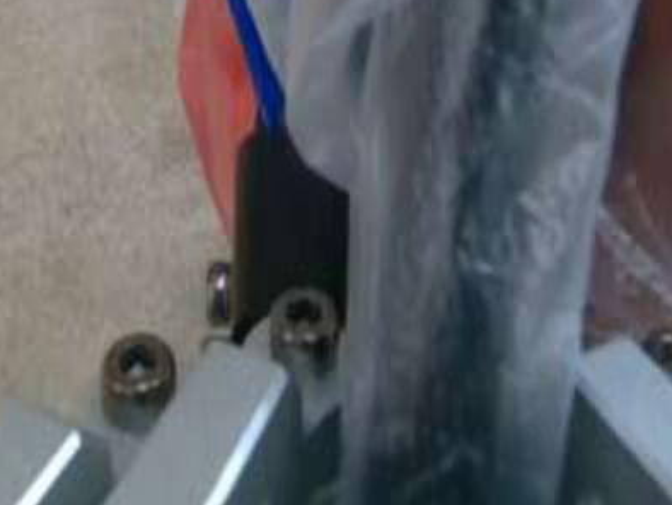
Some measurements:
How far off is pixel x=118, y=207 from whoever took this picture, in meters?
About 0.410 m.
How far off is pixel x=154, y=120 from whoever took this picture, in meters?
About 0.414 m.
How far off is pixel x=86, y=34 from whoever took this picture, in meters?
About 0.399 m.
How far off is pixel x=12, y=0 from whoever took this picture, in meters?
About 0.385 m.
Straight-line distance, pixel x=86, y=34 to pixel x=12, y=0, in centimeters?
About 3.7 cm.
